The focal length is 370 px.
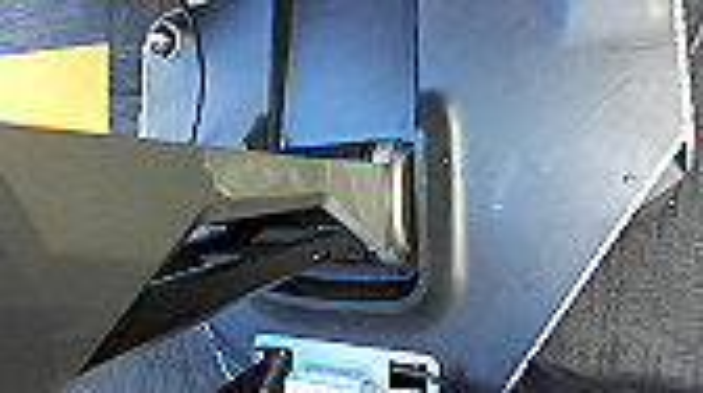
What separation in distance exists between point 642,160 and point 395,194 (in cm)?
22.4

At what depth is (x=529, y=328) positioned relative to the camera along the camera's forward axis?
0.360m

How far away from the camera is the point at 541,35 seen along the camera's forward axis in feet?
1.186

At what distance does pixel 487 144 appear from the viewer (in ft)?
1.235

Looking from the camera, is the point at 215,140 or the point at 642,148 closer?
the point at 642,148

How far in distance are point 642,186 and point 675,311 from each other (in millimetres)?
354

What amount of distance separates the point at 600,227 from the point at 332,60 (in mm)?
357

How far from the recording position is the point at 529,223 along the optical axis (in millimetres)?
361

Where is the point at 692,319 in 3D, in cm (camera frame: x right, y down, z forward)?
(51.3, 17.6, 53.0)

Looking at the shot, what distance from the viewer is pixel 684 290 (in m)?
0.531

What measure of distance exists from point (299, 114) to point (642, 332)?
61.0 centimetres

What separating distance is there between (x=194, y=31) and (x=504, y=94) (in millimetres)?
430

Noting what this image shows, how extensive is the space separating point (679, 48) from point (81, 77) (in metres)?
1.173

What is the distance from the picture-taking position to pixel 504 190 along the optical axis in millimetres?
370

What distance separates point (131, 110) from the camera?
926 mm

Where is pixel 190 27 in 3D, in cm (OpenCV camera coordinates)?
(-22.0, -25.2, 53.1)

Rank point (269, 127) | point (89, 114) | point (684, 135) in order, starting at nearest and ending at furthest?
1. point (684, 135)
2. point (269, 127)
3. point (89, 114)

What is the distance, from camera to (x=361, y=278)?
44.0cm

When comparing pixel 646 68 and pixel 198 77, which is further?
pixel 198 77

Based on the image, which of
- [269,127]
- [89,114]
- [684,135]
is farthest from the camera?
[89,114]

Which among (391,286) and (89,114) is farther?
(89,114)

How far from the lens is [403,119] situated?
440 millimetres

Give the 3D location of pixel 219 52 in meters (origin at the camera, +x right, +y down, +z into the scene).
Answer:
(-0.172, -0.209, 0.515)
